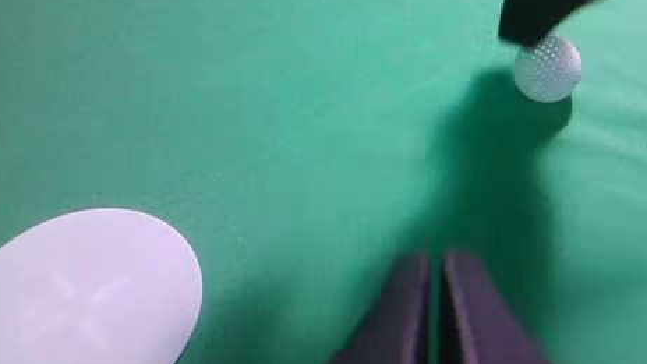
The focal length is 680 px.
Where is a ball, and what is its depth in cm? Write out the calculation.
Pixel: (550, 67)
Opposite edges: (513, 68), (582, 68)
Span in the image = 582 - 513 = 69 px
Real span ≈ 3.9 cm
Depth = focal length * real span / span in the image = 680 * 3.9 / 69 = 38.4 cm
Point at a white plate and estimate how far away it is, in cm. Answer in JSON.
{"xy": [77, 317], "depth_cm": 34.3}
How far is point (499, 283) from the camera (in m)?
0.341
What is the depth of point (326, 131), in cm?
41.3
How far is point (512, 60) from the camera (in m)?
0.435
